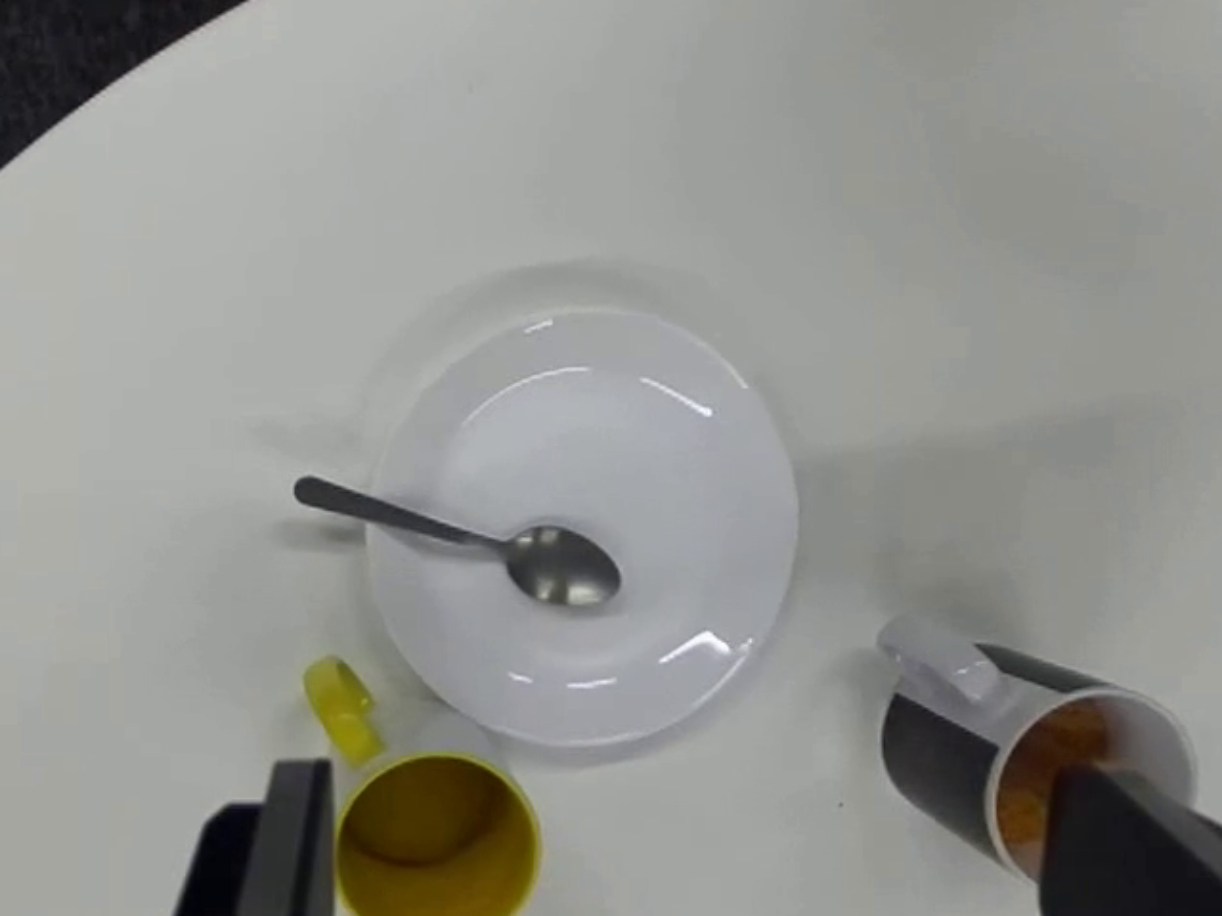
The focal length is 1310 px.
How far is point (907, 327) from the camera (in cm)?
57.9
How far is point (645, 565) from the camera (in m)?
0.585
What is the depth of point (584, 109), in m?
0.546
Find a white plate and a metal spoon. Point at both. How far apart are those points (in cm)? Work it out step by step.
White plate: pixel (691, 456), depth ≈ 57.4 cm
Metal spoon: pixel (565, 565), depth ≈ 57.6 cm
Offset in the image plane ≈ 7.3 cm
Depth offset = 57.6 - 57.4 = 0.2 cm
Distance = √(offset in the image plane² + depth offset²) = √(7.3² + 0.2²) = 7.3 cm
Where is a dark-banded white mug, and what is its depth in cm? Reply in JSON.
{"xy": [941, 754], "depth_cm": 55.5}
